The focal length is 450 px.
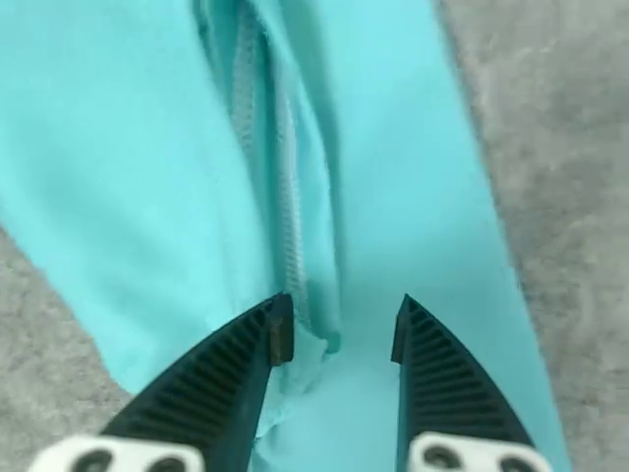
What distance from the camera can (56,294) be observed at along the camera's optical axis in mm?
148

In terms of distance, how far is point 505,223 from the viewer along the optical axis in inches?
5.90

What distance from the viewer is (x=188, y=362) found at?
99 mm

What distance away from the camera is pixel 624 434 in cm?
19.3

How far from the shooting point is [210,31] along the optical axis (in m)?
0.123

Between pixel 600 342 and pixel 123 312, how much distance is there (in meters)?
0.174

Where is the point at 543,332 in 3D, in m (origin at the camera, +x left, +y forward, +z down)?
(-0.086, 0.166, 0.037)

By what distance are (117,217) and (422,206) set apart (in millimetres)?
97

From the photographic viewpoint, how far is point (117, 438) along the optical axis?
7.8 centimetres

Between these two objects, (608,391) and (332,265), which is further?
(608,391)

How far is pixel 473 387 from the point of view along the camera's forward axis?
92 millimetres

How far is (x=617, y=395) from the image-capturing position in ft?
0.594

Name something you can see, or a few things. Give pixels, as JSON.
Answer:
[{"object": "teal shirt", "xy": [286, 197]}]

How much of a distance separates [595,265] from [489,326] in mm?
46

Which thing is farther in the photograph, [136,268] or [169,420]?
[136,268]

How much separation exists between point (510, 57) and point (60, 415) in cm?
19.7

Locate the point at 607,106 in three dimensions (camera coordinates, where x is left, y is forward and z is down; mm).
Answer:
(-92, 139, -39)

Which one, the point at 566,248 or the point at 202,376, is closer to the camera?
the point at 202,376
